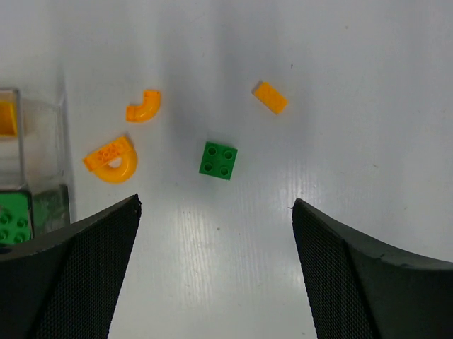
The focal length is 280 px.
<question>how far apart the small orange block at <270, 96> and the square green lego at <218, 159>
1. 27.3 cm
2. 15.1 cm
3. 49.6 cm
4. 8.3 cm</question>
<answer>4</answer>
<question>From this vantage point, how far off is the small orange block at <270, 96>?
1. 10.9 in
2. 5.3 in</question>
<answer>1</answer>
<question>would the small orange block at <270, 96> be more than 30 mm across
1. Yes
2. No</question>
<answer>2</answer>
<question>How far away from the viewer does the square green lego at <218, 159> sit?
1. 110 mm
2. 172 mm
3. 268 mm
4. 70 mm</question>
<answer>3</answer>
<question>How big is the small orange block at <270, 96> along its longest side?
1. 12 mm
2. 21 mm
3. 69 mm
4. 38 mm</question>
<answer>4</answer>
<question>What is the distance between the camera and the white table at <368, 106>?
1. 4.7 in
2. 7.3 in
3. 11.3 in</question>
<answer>3</answer>
